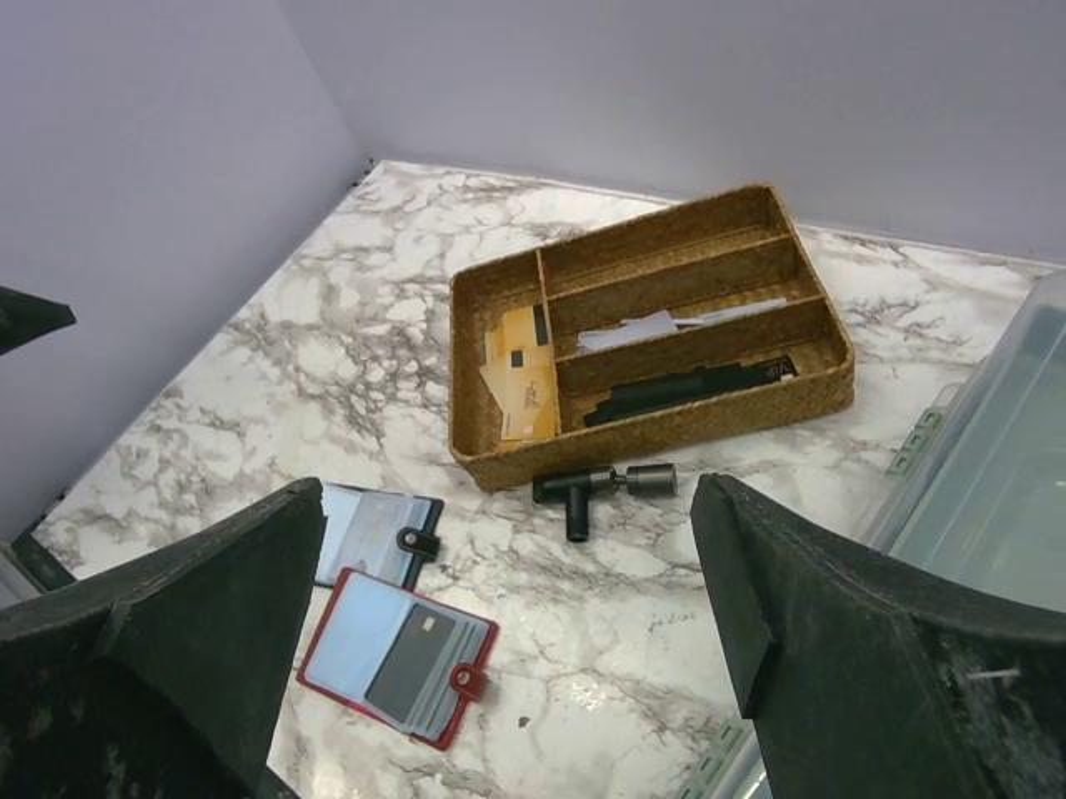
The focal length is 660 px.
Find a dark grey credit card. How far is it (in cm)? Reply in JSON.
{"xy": [417, 650], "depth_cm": 53.5}
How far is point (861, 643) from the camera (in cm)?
7.8
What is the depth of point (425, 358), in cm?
75.0
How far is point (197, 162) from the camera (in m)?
0.864
